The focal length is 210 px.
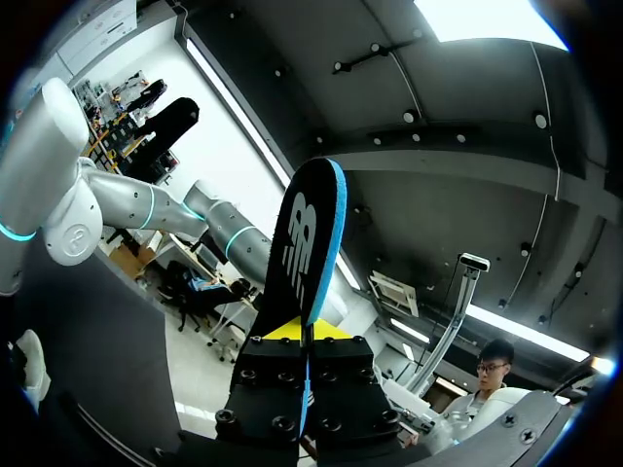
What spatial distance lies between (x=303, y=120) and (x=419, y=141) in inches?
78.95

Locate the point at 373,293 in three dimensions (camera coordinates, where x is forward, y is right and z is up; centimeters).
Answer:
(442.6, 144.4, -124.4)

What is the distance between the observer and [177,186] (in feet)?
7.981

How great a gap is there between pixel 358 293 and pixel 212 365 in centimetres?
376.5

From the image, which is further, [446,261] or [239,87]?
[446,261]

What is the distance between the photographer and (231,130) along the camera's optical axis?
270.2cm

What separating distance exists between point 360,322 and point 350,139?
167.87 inches

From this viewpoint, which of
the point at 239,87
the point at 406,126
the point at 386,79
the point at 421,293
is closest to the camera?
the point at 386,79

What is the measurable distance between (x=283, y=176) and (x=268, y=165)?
1.276 ft

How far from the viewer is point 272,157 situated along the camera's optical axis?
2870 mm

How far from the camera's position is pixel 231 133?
271.2 cm

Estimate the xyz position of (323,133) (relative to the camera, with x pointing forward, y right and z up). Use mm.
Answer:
(2967, 218, 1668)

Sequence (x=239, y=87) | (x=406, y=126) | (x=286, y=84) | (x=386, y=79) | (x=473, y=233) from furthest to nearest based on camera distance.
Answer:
(x=286, y=84) > (x=239, y=87) > (x=473, y=233) > (x=406, y=126) > (x=386, y=79)

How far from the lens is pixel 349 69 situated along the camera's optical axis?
1.615 metres

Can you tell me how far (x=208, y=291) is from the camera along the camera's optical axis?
2.115m

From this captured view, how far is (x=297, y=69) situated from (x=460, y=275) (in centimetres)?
396.8

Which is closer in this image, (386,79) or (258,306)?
(386,79)

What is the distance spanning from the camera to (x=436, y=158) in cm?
151.6

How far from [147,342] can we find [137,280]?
77.92 inches

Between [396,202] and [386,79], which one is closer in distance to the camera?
[386,79]

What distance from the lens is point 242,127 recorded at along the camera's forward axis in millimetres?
2791

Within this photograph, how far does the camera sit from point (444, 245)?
259.9 centimetres

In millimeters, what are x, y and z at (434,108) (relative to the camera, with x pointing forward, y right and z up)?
(1452, 1234, 1290)
